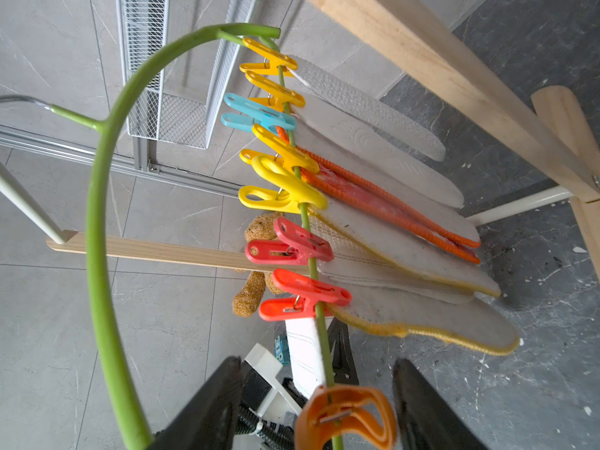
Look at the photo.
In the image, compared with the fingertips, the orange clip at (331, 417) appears lower.
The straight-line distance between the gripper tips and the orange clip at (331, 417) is 1.5 cm.
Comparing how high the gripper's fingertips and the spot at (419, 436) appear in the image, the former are higher.
